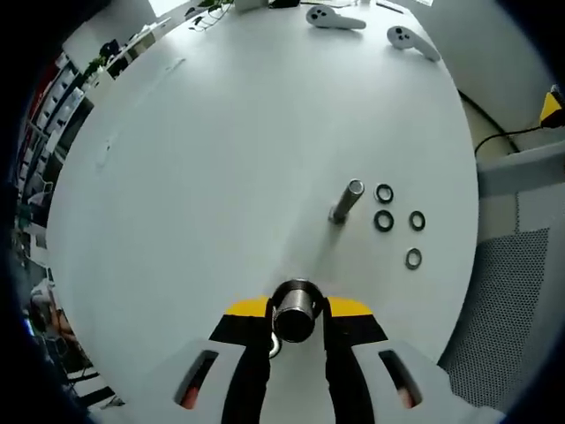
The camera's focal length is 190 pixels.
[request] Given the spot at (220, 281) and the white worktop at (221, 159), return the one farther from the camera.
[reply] the white worktop at (221, 159)
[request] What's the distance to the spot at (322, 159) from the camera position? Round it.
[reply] roughly 17 cm
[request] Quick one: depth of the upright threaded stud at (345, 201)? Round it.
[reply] roughly 11 cm
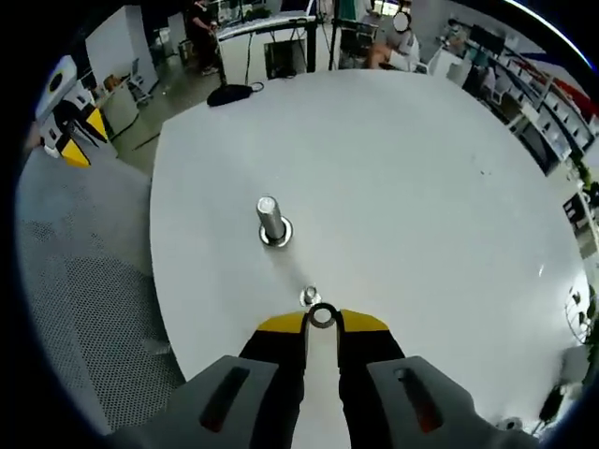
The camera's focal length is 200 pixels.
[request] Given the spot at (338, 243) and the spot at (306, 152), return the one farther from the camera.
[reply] the spot at (306, 152)
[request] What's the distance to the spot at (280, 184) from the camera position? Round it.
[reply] roughly 26 cm
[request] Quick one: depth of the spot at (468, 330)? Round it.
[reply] roughly 17 cm
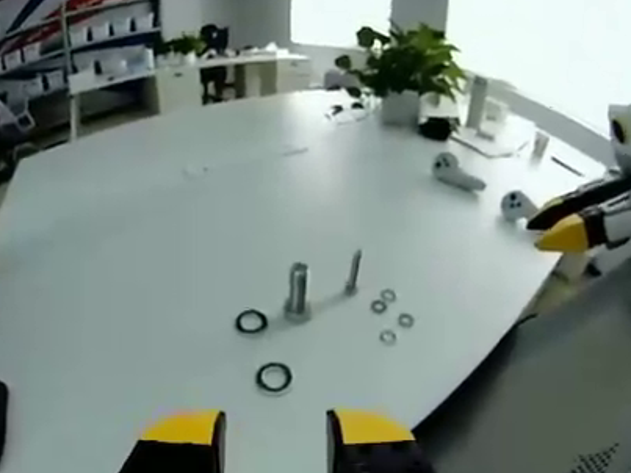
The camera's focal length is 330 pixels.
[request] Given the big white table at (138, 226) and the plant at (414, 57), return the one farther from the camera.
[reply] the plant
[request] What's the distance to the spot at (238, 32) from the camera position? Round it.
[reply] roughly 453 cm
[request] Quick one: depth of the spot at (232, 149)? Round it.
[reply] roughly 77 cm
